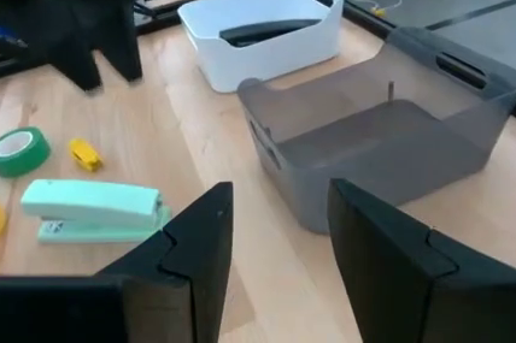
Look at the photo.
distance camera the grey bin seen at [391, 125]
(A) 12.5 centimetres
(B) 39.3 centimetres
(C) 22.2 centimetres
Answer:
B
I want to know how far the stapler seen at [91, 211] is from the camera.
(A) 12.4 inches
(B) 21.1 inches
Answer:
A
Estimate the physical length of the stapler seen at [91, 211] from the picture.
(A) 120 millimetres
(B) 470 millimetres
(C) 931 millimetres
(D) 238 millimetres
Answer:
A
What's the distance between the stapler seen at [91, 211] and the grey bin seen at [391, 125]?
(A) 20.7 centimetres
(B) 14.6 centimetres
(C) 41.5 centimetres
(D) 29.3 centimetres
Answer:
D
